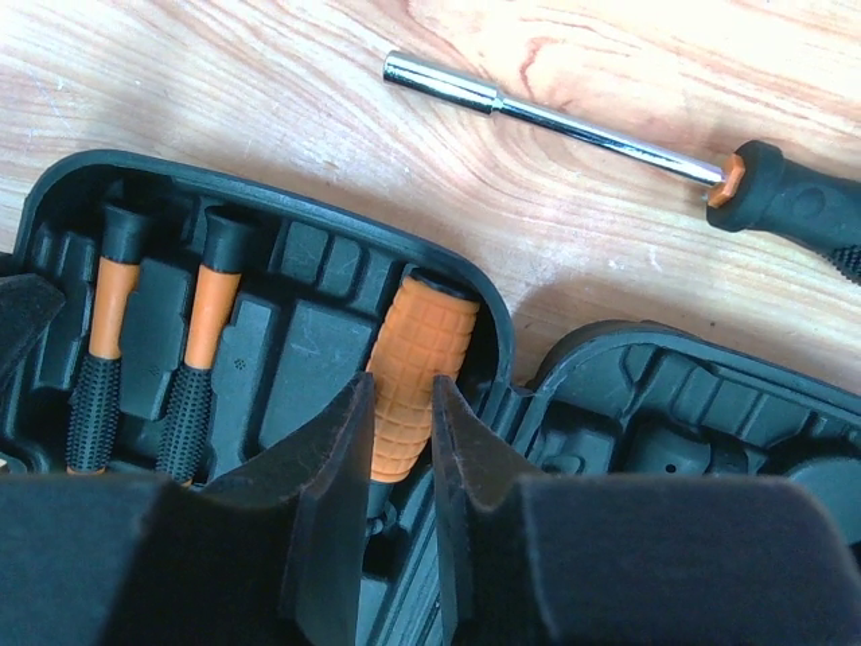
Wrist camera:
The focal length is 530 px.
- Which direction of camera yaw, right or left, would bring the nut driver at (606,133) closer to the middle of the image?
- right
- If the photo were flipped upside down, which of the orange ribbed handle at (424,364) or the nut driver at (606,133) would end up nearer the top edge?
- the orange ribbed handle
- Pulling a blind down over this picture from the top, which disappears first: the orange ribbed handle at (424,364) or the nut driver at (606,133)?
- the nut driver
- If motion from the nut driver at (606,133)'s position to the orange ribbed handle at (424,364)'s position continued one more equal step, would it end up to the right or left of the orange ribbed handle at (424,364)?
- left
